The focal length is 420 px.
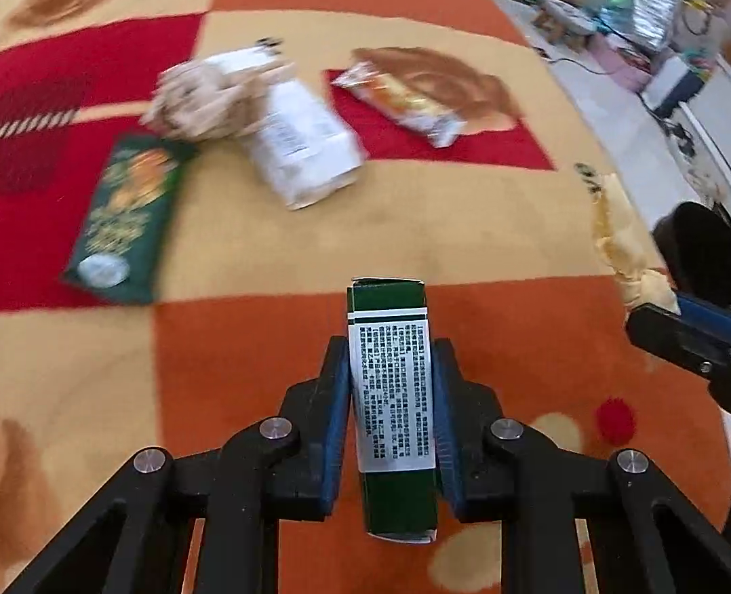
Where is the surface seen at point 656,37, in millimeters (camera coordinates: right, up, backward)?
(1379, 1197, -1338)

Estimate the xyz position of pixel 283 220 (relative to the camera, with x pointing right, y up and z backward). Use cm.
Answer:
(-4.1, 3.8, -20.4)

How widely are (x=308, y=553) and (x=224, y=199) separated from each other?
16.9 centimetres

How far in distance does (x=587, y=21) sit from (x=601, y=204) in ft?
6.609

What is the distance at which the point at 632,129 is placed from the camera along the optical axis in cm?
132.0

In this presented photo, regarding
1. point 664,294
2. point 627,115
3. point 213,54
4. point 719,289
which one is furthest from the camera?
point 627,115

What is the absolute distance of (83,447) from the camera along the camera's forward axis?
0.136 meters

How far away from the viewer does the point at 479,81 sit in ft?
0.990

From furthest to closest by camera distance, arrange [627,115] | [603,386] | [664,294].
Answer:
[627,115]
[603,386]
[664,294]

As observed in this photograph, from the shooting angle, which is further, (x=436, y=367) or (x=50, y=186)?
(x=50, y=186)

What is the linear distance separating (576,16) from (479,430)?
2.074 metres

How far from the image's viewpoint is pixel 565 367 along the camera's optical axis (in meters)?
0.201

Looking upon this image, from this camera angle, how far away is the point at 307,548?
5.58 inches

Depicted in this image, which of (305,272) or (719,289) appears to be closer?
(305,272)

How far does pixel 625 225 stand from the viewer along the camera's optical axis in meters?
0.129

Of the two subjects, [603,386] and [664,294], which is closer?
[664,294]

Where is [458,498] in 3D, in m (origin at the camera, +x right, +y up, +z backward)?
(0.016, -0.037, -0.069)

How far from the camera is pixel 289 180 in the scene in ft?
0.661

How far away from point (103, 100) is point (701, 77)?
205.9 centimetres

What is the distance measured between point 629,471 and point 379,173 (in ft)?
0.665

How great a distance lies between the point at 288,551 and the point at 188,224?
155 millimetres

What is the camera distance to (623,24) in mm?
1412

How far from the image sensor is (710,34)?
44.63 inches
